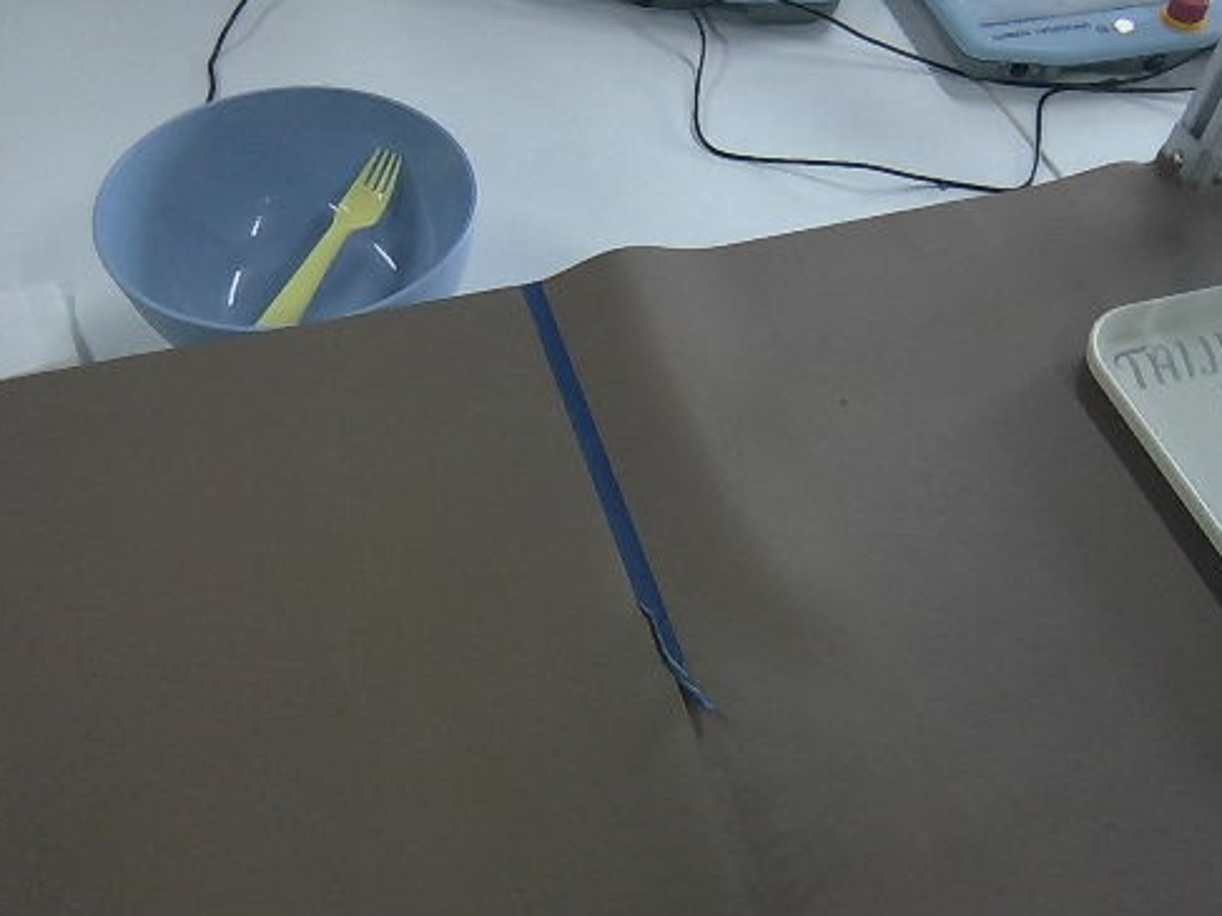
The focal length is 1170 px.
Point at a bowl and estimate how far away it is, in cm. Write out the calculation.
Location: (222, 197)
Edges: (93, 238), (472, 176)
Span in pixels = sqrt((472 - 93)^2 + (238 - 176)^2) = 384 px
Actual span ≈ 19.3 cm
Distance from the camera = focal length * actual span / span in pixels = 1170 * 19.3 / 384 = 58.8 cm
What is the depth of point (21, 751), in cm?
42.2
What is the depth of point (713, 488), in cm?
50.6
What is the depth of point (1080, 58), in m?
0.83
